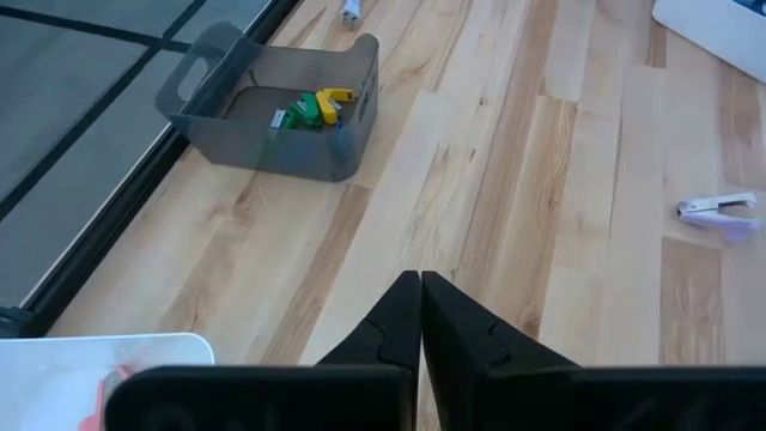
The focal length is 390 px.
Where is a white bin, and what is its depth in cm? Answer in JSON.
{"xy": [54, 369], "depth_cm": 28.3}
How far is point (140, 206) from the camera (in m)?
0.399
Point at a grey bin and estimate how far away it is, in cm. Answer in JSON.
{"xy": [259, 76], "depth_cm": 47.2}
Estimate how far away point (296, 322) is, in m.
0.328
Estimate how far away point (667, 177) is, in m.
0.372
